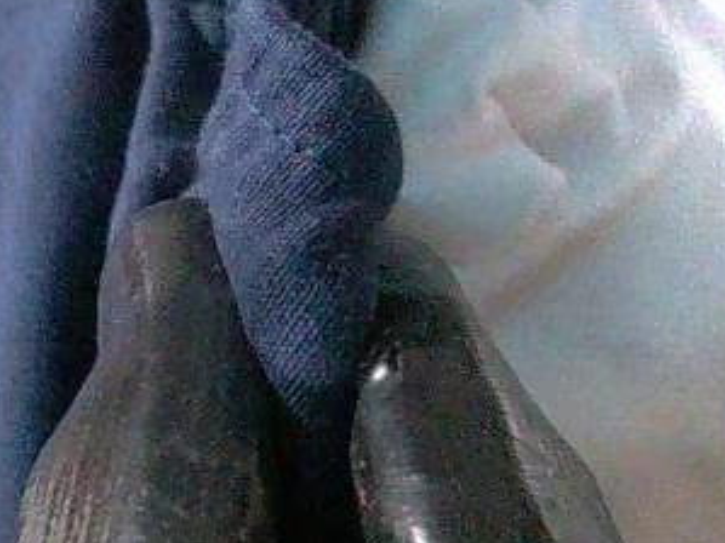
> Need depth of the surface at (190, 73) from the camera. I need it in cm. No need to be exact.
12 cm
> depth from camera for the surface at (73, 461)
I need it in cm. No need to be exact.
6 cm
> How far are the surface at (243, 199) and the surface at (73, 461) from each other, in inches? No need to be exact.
1 in
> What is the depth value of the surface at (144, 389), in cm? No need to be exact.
6 cm
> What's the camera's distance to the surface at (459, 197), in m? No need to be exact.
0.11 m
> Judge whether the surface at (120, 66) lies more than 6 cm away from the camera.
yep
